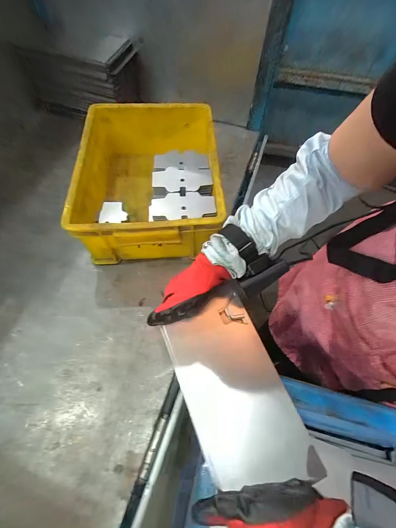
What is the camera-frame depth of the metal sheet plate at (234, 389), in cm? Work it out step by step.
Edge pixels: (223, 289), (318, 480)
Physical size parallel to the image plane ≈ 28.2 cm
Size in the image = sqrt((318 - 223)^2 + (480 - 289)^2) = 213 px
Focal length ≈ 250 px
Depth = focal length * physical size / size in the image = 250 * 28.2 / 213 = 33.1 cm
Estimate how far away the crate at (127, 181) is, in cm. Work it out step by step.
Edge pixels: (62, 211), (226, 211)
Physical size parallel to the image plane ≈ 34.2 cm
Size in the image = 226 - 62 = 164 px
Depth = focal length * physical size / size in the image = 250 * 34.2 / 164 = 52.1 cm
